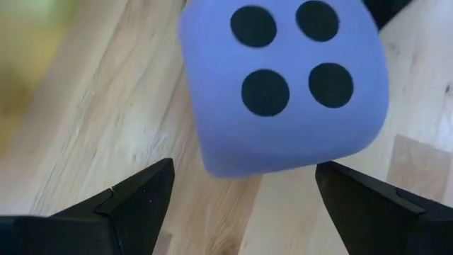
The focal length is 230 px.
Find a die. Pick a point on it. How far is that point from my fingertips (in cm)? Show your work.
Where the fingertips would meet: at (249, 169), depth ~ 11.0 cm
Die: at (285, 59), depth ~ 8.4 cm
Forward = object depth - fingertip depth = 8.4 - 11.0 = -2.6 cm
Right of the fingertips ~ 1.1 cm
Down from the fingertips ~ -4.5 cm
Straight-line distance = sqrt(forward**2 + right**2 + down**2) = sqrt((-2.6)**2 + 1.1**2 + (-4.5)**2) = 5.3 cm
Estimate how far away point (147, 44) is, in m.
0.16
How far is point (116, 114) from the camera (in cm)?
15.3
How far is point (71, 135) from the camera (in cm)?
14.9
